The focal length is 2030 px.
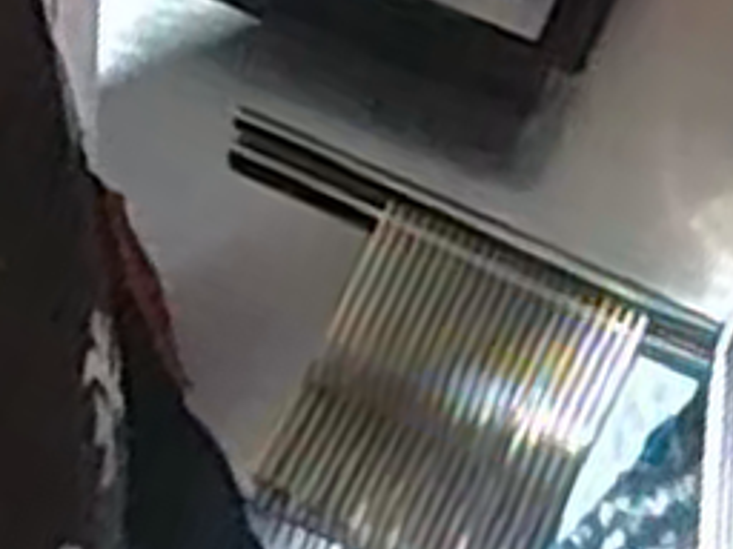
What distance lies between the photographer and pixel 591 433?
67.9 cm

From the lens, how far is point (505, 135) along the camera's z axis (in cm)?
72.4

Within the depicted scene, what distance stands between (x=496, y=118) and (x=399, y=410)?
4.37 inches

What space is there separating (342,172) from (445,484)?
0.372 feet

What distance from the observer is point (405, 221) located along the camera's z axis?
2.282 ft

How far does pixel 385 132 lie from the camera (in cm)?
75.4

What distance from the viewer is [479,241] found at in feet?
2.279

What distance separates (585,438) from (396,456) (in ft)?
0.205

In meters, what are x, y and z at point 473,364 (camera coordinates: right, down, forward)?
(0.036, 0.030, 0.686)

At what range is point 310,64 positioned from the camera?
738 millimetres

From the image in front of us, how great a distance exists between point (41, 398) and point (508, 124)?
1.425 ft

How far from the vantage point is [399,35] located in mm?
706

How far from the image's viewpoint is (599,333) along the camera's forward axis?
0.687 meters

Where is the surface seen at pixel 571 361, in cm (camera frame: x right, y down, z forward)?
(6.8, 2.9, 68.6)

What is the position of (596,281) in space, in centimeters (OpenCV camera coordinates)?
(7.7, 0.3, 69.1)

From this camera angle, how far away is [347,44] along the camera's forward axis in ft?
2.355
